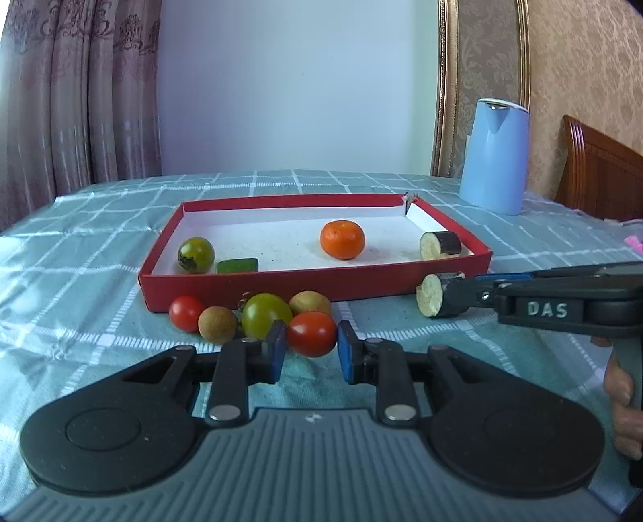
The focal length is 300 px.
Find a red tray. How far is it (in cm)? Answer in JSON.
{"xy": [241, 287], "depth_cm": 21.0}
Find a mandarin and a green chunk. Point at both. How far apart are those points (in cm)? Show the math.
Mandarin: pixel (343, 240), depth ≈ 28.9 cm
Green chunk: pixel (237, 266), depth ≈ 21.9 cm
Gap in the image plane ≈ 8.8 cm
Depth gap = 28.9 - 21.9 = 7.0 cm
Straight-line distance = √(gap in the image plane² + depth gap²) = √(8.8² + 7.0²) = 11.2 cm
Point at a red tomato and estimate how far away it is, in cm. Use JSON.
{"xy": [186, 313], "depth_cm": 18.7}
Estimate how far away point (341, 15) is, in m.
0.926
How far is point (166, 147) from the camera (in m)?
1.243
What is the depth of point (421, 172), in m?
1.161
